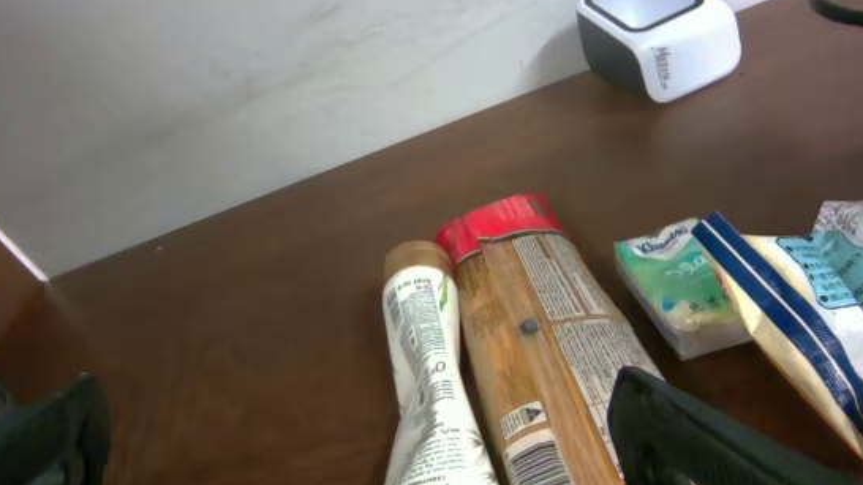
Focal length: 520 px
1. What side-to-side motion aligns the claw with the orange-brown packet?
95 millimetres right
2. What side-to-side motion aligns the claw with the cream tube?
31 millimetres right
3. Along the direction of approach, how far does the orange-brown packet lie ahead of the tips?
approx. 138 millimetres
